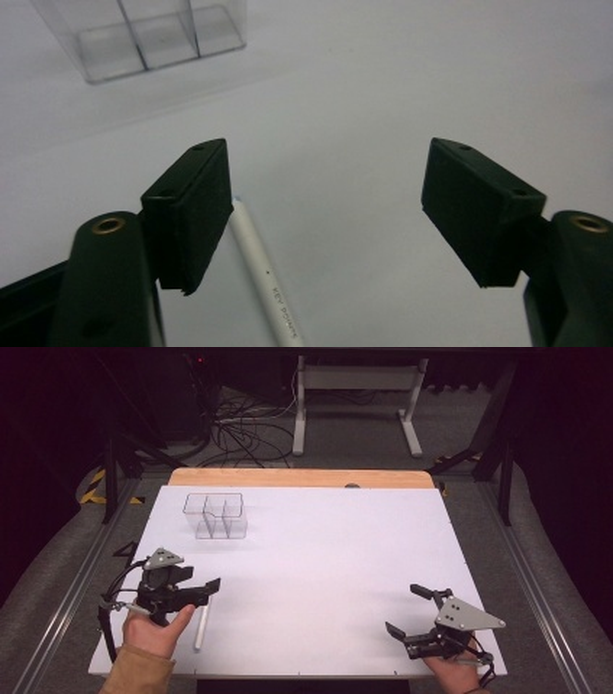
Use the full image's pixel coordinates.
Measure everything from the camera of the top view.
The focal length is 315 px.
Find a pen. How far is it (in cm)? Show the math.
Location: (264, 282)
Edges: (251, 279), (272, 270)
Span in the image = √((272 − 251)² + (279 − 270)²) = 23 px
Actual span ≈ 1.4 cm
Distance from the camera = focal length × actual span ÷ span in the image = 315 × 1.4 ÷ 23 = 19.2 cm
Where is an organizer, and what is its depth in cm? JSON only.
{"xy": [145, 36], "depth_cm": 22.3}
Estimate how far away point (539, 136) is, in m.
0.28
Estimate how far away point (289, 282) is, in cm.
19.3
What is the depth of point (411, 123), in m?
0.26
